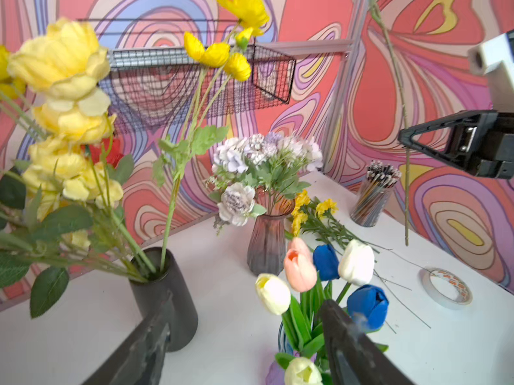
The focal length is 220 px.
**Question:** Is the tool tip left of the black vase at (150, 293)? True or false?
**Answer:** False

**Question:** The black vase at (150, 293): still ahead of the fingertips after they advance 0.1 meters in the direction they face? True or false?
**Answer:** True

